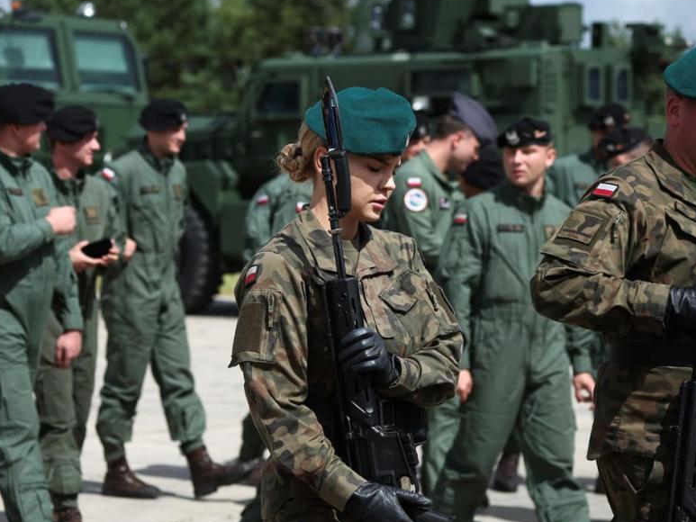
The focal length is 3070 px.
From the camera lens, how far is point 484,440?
12.1 meters

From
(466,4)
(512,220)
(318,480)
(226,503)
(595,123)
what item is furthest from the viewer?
(466,4)

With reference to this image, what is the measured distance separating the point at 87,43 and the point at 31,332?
23.8 metres

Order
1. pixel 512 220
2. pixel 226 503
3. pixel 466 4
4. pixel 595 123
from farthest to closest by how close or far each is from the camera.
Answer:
pixel 466 4 → pixel 595 123 → pixel 226 503 → pixel 512 220

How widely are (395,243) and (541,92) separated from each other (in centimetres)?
2314

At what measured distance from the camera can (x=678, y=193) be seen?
7849 millimetres

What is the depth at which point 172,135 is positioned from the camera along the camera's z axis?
1647 cm

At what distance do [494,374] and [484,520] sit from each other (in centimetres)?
251

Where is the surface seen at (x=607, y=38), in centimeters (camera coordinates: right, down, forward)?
(271, -233, 3211)

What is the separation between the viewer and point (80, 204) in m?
14.7

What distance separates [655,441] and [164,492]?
321 inches

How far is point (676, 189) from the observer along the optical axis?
25.8 feet

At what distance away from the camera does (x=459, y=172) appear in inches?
619

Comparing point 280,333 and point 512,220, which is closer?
point 280,333

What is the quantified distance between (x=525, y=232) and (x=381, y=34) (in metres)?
22.9

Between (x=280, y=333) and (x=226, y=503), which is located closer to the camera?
(x=280, y=333)

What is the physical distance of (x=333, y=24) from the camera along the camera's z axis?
78.8m

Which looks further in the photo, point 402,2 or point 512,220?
point 402,2

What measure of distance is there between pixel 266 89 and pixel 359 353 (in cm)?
2648

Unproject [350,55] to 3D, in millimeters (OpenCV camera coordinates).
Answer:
(29, -2242, 33448)

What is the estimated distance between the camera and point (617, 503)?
7.86 metres

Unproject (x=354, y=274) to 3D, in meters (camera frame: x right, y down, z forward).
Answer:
(0.01, 0.03, 7.07)

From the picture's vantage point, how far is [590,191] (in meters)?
7.97
